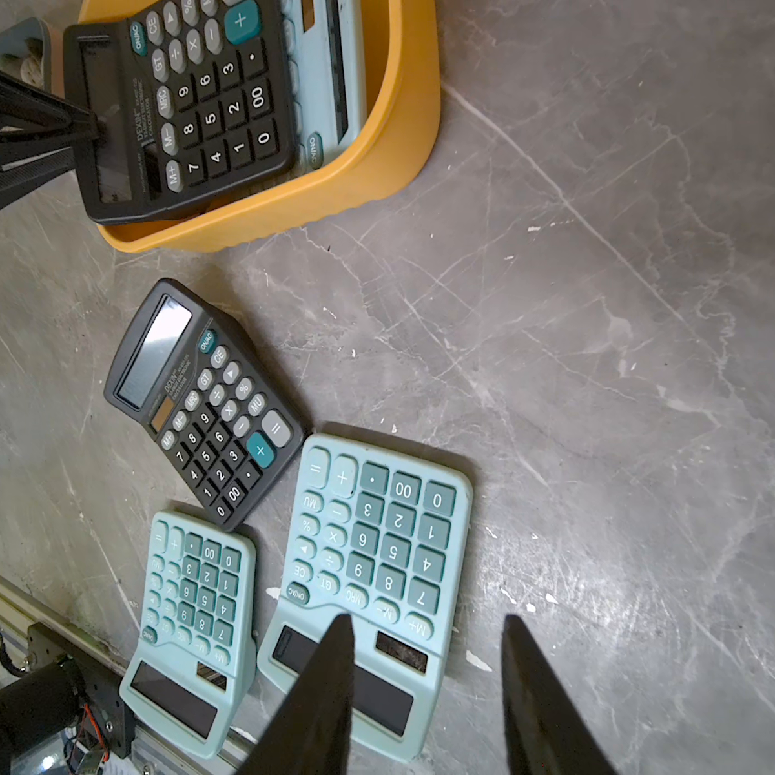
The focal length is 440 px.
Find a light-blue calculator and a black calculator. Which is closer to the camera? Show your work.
Light-blue calculator: at (382, 507), depth ≈ 26.0 cm
Black calculator: at (188, 380), depth ≈ 32.4 cm
Compare the depths: 26.0 < 32.4
Answer: light-blue calculator
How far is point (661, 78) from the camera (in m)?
0.20
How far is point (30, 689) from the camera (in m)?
0.43
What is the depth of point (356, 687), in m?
0.25
